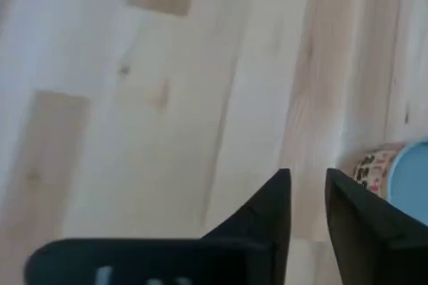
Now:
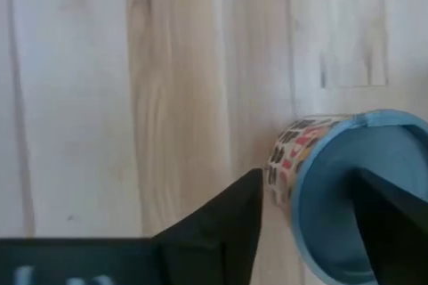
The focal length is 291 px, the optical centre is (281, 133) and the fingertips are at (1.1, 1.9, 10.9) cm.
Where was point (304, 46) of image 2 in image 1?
[397, 95]
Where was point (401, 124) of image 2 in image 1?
out of view
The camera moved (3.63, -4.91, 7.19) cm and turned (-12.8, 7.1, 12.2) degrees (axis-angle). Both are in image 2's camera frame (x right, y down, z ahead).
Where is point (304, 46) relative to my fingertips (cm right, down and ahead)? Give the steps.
In image 1: (397, 95)
Lens distortion: small
Corrected for the turn = (397, 95) rotated by (12.8, -7.1, -12.2) degrees = (345, 8)
Shift in x = 345 - 304 = 41 px
Pixels from centre = 345 - 281 = 64 px
Depth = (focal length * move right - pixels from centre * move ahead) / shift = (291 * 3.63 - 64 * 7.19) / 41 = (1056.33 - 460.16) / 41 = 596.17 / 41 = 14.5 cm
Right of the camera = (x - centre x) * depth / focal length = (304 - 281) * 14.5 / 291 = 1.1 cm
Down from the camera = (y - centre y) * depth / focal length = (46 - 133) * 14.5 / 291 = -4.3 cm
Offset = (right, down, depth) - fingertips = (1.1, -4.3, 14.5) - (1.1, 1.9, 10.9) = (0.0, -6.2, 3.6) cm
Is that point where the fingertips would close? no
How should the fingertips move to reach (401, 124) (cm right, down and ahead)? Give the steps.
In image 1: out of view, so can't triangulate
Estimated depth ~ 9.9 cm
Right of the camera = (x - centre x) * depth / focal length = (401 - 281) * 9.9 / 291 = 4.1 cm
Down from the camera = (y - centre y) * depth / focal length = (124 - 133) * 9.9 / 291 = -0.3 cm
Offset = (right, down, depth) - fingertips = (4.1, -0.3, 9.9) - (1.1, 1.9, 10.9) = (3.0, -2.2, -1.0) cm
Is that point where the fingertips would close? no
